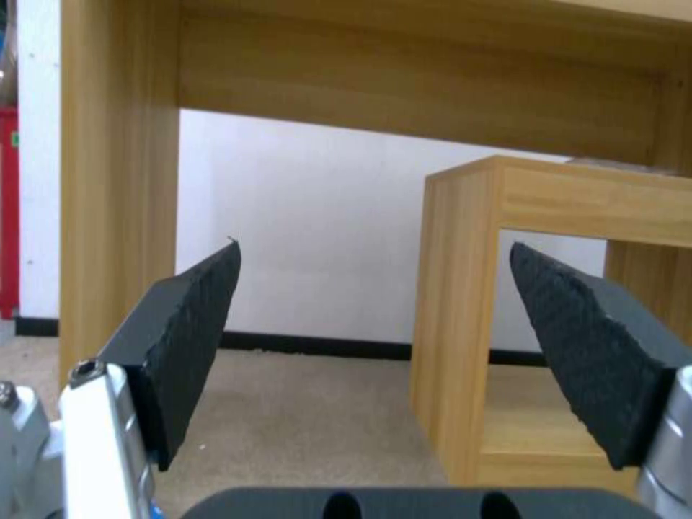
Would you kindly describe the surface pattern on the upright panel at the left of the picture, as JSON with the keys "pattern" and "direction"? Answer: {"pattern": "wood grain", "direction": "vertical"}
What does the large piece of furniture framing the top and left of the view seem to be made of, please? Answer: It seems to be made of light-coloured wood or a wood-effect board.
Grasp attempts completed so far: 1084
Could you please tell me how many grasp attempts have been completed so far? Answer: So far, 1084 grasp attempts have been completed.
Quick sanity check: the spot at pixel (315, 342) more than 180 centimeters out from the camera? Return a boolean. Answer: False
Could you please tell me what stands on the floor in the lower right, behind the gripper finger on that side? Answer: A small open-sided furniture unit
